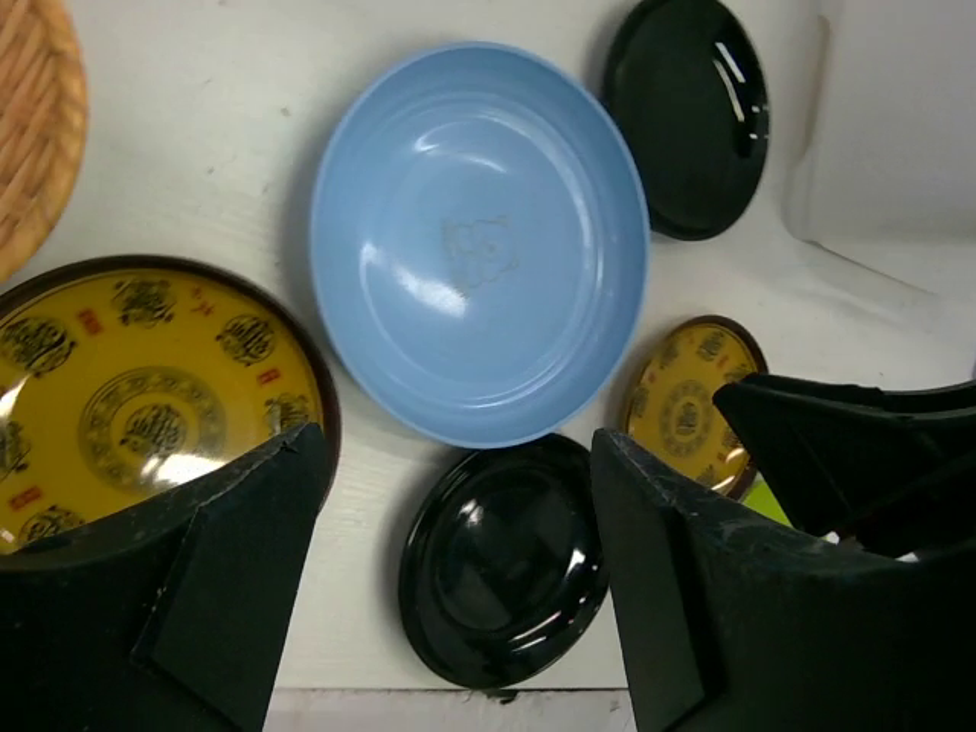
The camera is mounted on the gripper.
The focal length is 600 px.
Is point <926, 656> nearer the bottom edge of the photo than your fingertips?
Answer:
Yep.
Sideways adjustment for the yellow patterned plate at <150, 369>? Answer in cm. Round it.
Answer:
Left 13 centimetres.
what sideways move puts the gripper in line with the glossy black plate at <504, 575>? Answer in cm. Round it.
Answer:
Right 2 centimetres.
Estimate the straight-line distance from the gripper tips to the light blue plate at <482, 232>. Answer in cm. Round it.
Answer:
20 centimetres.
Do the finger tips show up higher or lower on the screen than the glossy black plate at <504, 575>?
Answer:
Higher.
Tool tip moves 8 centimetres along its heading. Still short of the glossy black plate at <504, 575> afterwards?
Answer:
Nope.
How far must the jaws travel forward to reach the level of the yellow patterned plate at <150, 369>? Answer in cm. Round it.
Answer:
8 centimetres.
